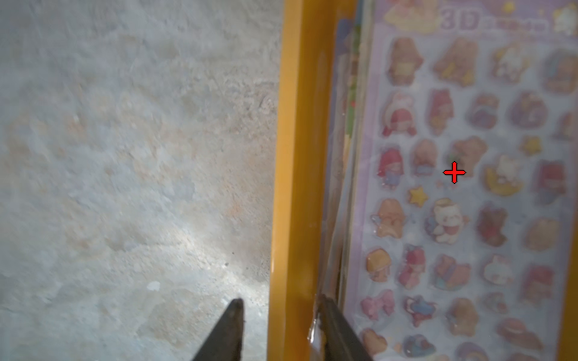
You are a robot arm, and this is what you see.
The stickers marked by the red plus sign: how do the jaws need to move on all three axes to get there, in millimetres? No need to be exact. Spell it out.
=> eighty-five millimetres right; fifty millimetres up; thirty-one millimetres forward
